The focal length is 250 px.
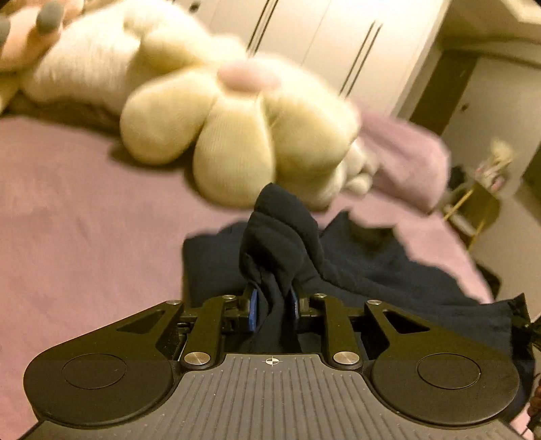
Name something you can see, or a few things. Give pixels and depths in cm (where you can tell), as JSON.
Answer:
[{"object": "purple bed", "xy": [84, 230], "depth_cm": 27.2}, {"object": "dark navy garment", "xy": [388, 270]}]

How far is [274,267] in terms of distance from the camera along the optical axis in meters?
0.137

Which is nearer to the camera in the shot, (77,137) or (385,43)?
(77,137)

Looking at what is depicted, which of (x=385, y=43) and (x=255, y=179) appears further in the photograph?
(x=385, y=43)

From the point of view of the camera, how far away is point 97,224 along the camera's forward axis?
28.9 centimetres

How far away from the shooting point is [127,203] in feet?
1.129

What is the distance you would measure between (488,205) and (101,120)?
2.515 metres

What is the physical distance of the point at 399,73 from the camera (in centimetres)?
158.2

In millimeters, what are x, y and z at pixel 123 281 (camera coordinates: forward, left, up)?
(247, 168, -65)

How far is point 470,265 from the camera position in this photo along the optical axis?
23.15 inches

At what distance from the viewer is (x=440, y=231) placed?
697 mm

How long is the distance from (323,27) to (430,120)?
212.2 centimetres

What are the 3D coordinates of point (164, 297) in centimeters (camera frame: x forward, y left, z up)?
(25.6, 11.9, -8.1)

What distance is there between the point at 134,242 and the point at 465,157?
2.868 metres

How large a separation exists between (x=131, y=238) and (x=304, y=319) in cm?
28.0

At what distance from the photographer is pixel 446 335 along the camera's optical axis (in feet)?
0.201

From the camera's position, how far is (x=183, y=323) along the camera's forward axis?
0.086 metres

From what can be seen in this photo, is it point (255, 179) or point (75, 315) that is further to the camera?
point (255, 179)
